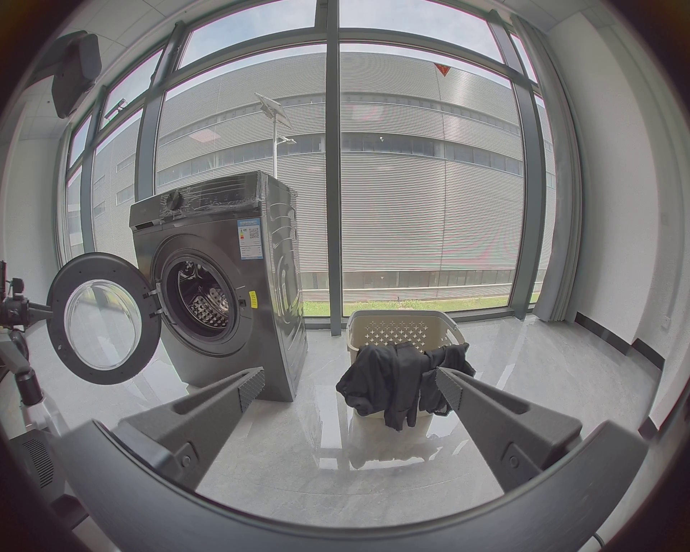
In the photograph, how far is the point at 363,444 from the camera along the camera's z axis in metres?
0.498

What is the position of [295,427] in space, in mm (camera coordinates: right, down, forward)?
(-182, 555, 557)

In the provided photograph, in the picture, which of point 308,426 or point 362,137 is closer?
point 308,426

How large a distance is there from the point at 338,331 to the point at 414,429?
70.6 cm

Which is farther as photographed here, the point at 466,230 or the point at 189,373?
the point at 466,230

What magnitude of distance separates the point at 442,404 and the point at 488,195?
1.309m

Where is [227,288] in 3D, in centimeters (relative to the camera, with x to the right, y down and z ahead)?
(-35.9, 3.9, 51.1)

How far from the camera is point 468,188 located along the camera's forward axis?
1.029 meters

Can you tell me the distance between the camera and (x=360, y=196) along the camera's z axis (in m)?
1.053

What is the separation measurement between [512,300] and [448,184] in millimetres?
1104

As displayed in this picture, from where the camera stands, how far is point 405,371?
0.451m

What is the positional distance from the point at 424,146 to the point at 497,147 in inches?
24.04

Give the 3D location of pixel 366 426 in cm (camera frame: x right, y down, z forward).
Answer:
(7.5, 55.0, 56.5)

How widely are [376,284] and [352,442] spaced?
35.20 inches

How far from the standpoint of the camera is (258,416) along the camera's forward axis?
58.4 cm

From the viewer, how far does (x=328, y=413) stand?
62.3cm

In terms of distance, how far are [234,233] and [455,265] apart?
50.69 inches

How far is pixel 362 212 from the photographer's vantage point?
1.081 meters

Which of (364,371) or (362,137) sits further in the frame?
(362,137)

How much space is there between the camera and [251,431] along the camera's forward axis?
1.691 ft

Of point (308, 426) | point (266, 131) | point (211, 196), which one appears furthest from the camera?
point (266, 131)

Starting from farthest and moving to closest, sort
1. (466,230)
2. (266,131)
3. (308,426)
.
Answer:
1. (466,230)
2. (266,131)
3. (308,426)

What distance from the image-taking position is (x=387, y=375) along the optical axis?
0.459 metres
